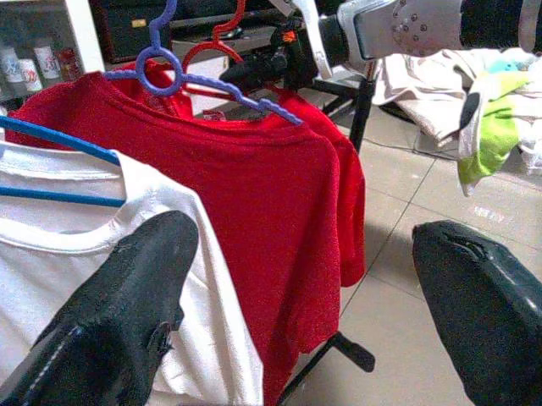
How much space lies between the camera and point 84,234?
262 mm

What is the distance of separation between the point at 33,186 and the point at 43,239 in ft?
0.14

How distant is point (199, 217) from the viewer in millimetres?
263

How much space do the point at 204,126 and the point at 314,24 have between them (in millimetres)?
144

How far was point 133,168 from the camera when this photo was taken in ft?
0.79

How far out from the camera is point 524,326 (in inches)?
2.41

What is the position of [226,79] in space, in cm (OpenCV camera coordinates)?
(-5.0, -12.9, 36.5)

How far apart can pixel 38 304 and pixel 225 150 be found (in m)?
0.21

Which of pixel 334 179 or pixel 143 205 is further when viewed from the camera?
pixel 334 179

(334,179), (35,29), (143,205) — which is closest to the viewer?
(143,205)

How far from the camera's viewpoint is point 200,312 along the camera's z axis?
1.020ft

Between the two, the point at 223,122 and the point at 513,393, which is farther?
the point at 223,122

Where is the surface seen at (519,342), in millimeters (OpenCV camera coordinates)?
(44, 25, 62)

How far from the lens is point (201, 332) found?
1.042 feet

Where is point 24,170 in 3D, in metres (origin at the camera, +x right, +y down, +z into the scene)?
(-0.176, -0.022, 0.243)

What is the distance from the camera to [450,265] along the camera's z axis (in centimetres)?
8.1

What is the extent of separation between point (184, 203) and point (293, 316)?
21.5 cm

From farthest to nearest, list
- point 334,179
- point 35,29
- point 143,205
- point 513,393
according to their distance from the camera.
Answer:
point 35,29, point 334,179, point 143,205, point 513,393

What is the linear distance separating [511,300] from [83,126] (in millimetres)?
344

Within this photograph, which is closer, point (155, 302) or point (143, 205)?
point (155, 302)

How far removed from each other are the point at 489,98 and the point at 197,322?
808mm

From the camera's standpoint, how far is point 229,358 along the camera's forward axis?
1.081ft

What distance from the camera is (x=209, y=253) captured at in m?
0.28
